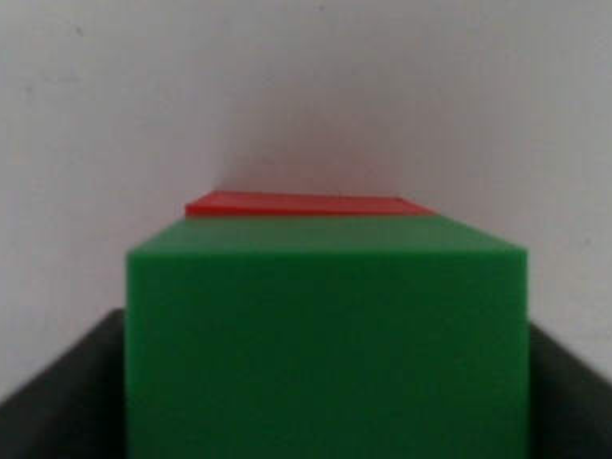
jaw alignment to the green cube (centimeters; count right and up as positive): 0.0, 2.0
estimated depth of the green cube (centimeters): 9.2
